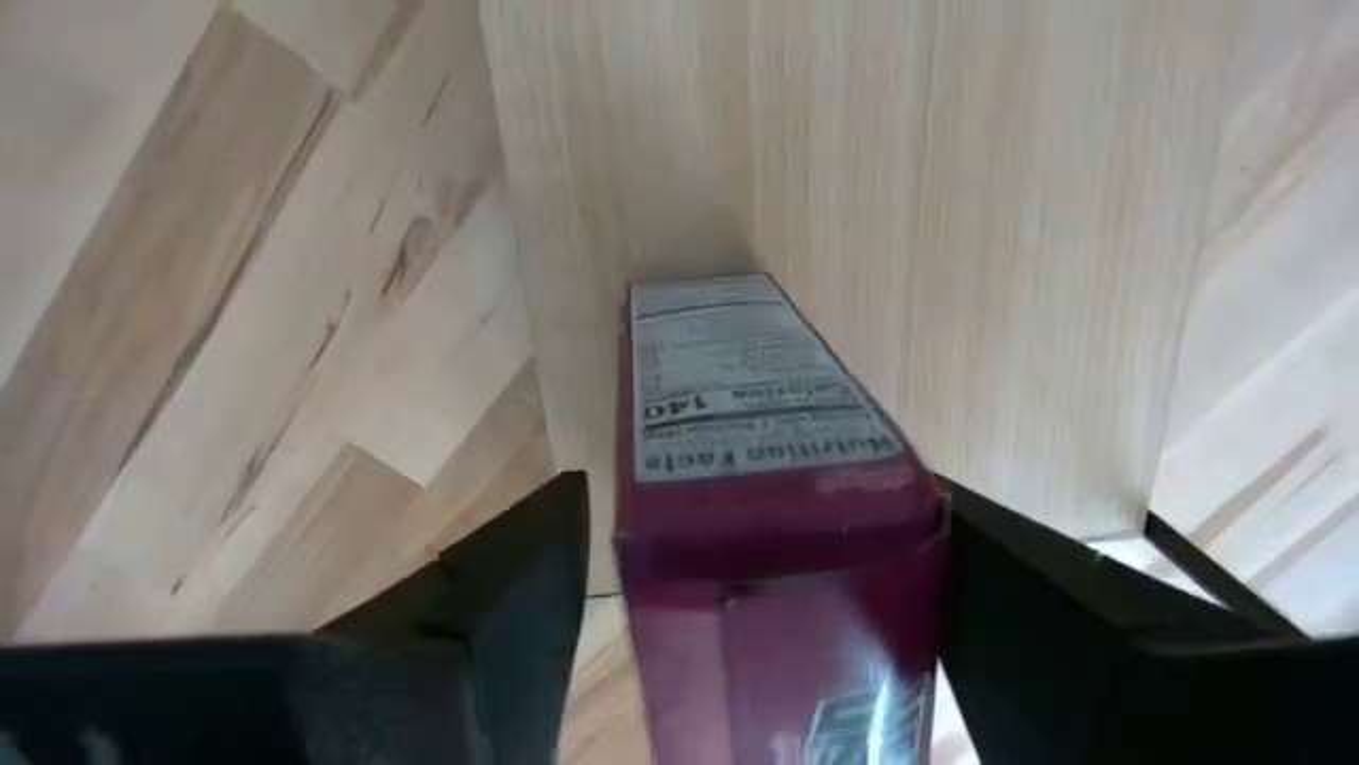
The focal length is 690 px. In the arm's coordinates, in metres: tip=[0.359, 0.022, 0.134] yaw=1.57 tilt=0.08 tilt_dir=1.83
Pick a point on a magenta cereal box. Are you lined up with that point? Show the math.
Magenta cereal box: at (776, 489)
Where the gripper would land: (759, 499)
Offset right in the picture ≈ -0.002 m
Offset up in the picture ≈ 0.014 m
Picture right, in the arm's axes = (cos(yaw), sin(yaw)) = (cos(1.57), sin(1.57)) = (0.001, 1.000)
Picture up, in the arm's axes = (-sin(yaw), cos(yaw)) = (-1.000, 0.001)
Move = offset right × picture right + offset up × picture up = -0.002 × (0.001, 1.000) + 0.014 × (-1.000, 0.001) = (-0.014, -0.002) m
New position = tip + move = (0.359, 0.022) + (-0.014, -0.002) = (0.345, 0.020) m
Distance to move = √((-0.014)² + (-0.002)²) = 0.014 m
Lined up (within 0.02 m)? 0.014 < 0.02, so yes
